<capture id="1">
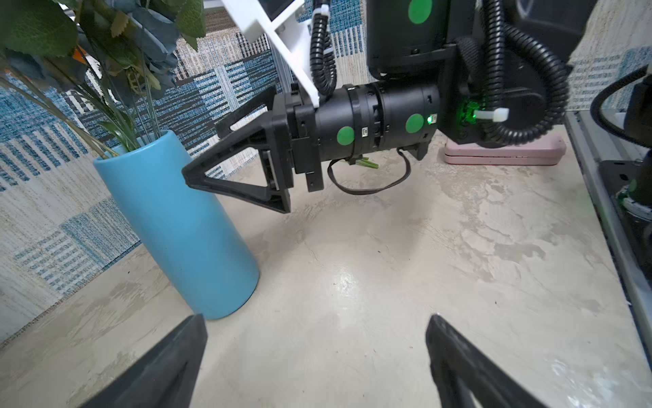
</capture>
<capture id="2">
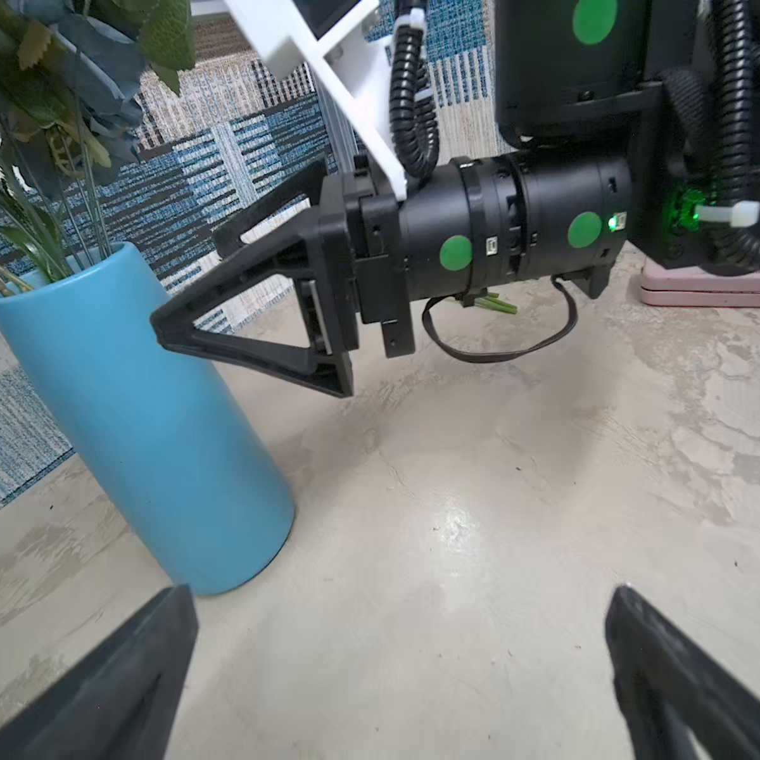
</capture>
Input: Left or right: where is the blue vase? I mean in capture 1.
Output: Left.
